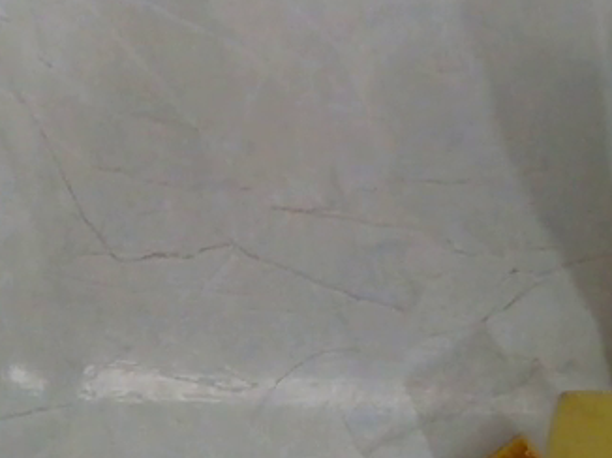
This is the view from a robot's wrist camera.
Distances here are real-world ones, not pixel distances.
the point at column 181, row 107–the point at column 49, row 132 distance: 3.8 centimeters
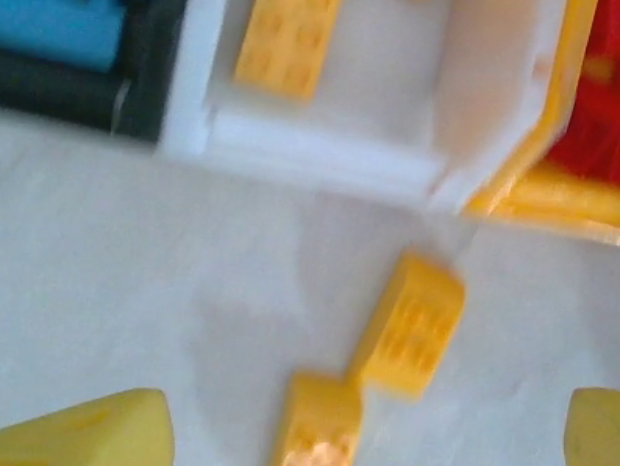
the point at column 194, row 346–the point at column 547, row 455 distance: 19.3 centimeters
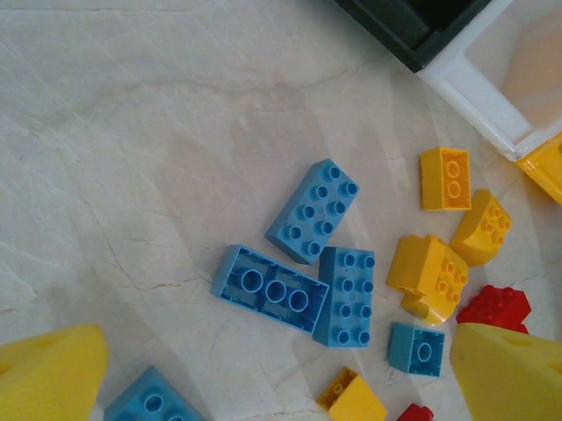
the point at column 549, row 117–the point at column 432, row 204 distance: 12.8 centimeters
